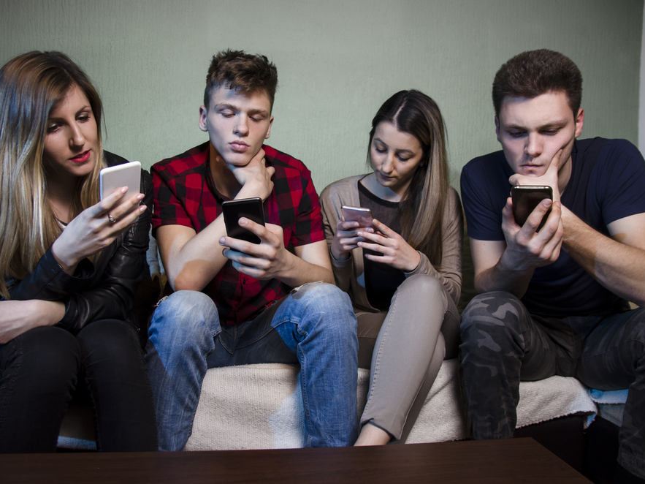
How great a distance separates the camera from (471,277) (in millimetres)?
1630

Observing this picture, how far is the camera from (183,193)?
4.03ft

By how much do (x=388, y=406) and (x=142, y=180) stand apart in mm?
754

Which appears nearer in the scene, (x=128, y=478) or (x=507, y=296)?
(x=128, y=478)

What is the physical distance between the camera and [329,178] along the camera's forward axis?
186 centimetres

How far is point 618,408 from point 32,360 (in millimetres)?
1251

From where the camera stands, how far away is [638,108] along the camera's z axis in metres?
1.95

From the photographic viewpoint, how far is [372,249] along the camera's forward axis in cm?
128

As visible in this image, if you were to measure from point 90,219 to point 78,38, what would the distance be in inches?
42.0

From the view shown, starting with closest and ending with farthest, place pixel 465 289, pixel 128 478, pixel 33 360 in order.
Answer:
pixel 128 478 < pixel 33 360 < pixel 465 289

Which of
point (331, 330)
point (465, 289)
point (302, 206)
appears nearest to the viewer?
point (331, 330)

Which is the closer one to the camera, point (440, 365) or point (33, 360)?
point (33, 360)

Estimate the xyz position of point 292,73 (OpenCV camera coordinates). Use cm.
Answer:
(-11, -61, 178)

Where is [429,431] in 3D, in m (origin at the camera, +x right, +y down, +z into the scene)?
(0.25, 0.44, 1.15)

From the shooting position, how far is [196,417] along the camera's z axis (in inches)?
42.9

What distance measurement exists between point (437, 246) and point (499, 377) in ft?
1.54

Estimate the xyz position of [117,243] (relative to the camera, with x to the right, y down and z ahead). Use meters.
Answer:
(-0.46, 0.00, 1.08)

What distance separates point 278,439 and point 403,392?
31cm

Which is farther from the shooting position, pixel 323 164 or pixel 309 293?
pixel 323 164

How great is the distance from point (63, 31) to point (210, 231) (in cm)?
106

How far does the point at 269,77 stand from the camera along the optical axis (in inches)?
48.4

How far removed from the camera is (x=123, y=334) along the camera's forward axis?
0.97m

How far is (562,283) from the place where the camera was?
1.25 meters
